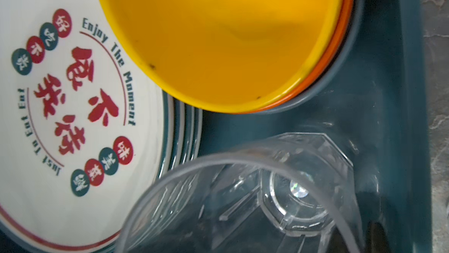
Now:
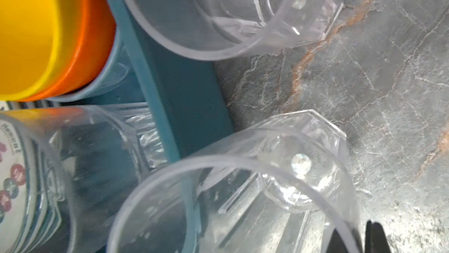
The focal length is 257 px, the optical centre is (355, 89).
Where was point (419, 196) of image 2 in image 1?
out of view
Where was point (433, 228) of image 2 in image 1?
out of view
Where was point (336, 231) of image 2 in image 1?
on the gripper
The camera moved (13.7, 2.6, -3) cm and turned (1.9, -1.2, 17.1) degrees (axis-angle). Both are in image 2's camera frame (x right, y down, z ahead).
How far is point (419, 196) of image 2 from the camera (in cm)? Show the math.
Same point in image 1: out of view, so can't triangulate
Depth by eye ~ 18.0 cm
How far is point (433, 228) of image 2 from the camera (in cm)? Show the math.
Same point in image 1: out of view, so can't triangulate
Depth by eye ~ 18.0 cm
